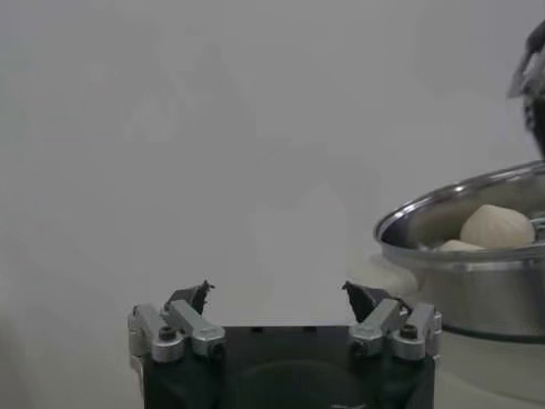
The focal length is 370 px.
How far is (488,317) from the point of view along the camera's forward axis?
0.294 metres

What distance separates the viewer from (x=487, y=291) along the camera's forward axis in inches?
11.34

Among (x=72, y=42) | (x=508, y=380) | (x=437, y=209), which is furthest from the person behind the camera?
(x=72, y=42)

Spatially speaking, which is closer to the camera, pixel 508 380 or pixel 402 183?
pixel 508 380

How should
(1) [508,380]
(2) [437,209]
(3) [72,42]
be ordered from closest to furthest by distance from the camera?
(1) [508,380] → (2) [437,209] → (3) [72,42]

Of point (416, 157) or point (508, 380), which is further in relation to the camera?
point (416, 157)

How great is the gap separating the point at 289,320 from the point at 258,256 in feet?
0.457

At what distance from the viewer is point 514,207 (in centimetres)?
46.9

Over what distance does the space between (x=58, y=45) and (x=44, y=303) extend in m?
0.450

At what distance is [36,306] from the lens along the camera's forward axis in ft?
2.080

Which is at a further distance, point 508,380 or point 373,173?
point 373,173

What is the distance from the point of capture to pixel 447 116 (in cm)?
65.3

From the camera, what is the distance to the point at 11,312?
0.630 meters

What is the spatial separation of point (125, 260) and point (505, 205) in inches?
23.37

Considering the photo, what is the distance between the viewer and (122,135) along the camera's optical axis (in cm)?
62.0

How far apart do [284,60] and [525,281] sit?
0.496m

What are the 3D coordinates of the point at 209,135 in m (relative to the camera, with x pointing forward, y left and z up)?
(0.633, 0.111, 0.121)

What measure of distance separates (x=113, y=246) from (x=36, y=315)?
19.0 centimetres

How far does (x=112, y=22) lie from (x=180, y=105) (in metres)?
0.174

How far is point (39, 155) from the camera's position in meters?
0.608

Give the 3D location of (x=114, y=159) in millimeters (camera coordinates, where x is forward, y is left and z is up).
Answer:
(623, 274, 78)

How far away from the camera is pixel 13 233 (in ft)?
2.019

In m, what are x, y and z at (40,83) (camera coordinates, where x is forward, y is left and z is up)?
(0.597, 0.392, 0.203)
